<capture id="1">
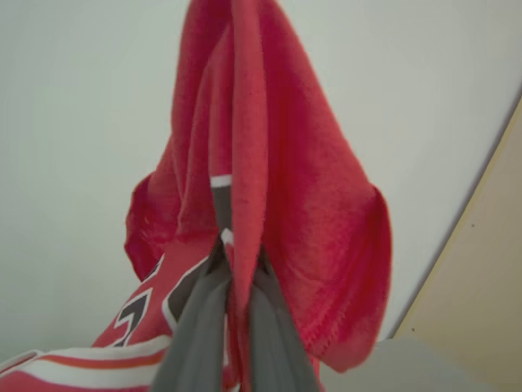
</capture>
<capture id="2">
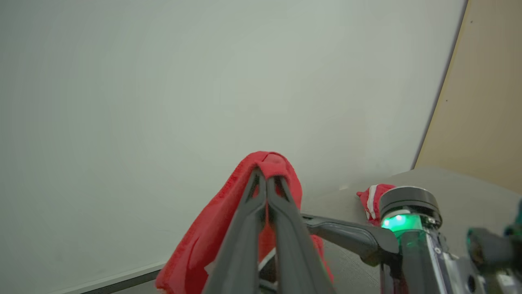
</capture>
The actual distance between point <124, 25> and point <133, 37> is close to 29mm.
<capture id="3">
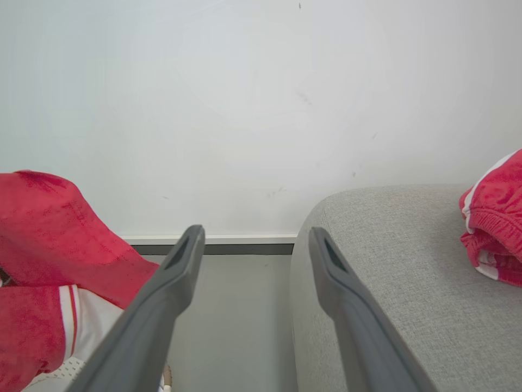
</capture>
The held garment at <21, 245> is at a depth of 229mm.
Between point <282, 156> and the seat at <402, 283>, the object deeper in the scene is point <282, 156>.
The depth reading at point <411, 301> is 226mm.
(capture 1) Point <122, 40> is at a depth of 375mm.
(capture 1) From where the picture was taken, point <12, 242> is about 371mm away.
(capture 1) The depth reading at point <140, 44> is 387mm.
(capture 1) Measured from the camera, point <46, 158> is 367mm away.
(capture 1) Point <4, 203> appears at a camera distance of 354mm.
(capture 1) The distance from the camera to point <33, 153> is 358mm.
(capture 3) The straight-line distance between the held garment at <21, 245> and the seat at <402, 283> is 357mm.
